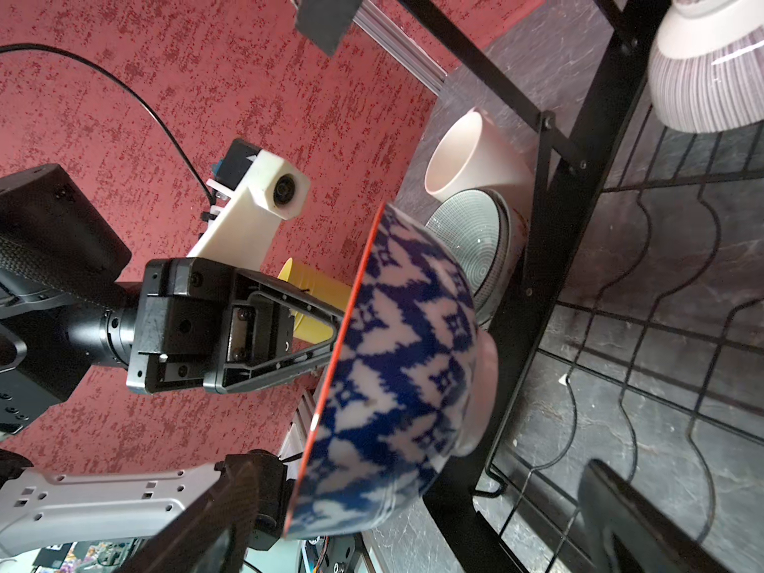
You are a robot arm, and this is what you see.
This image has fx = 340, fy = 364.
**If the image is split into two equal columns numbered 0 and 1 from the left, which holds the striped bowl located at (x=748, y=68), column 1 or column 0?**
Column 1.

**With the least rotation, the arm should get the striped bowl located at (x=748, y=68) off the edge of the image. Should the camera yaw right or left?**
Left.

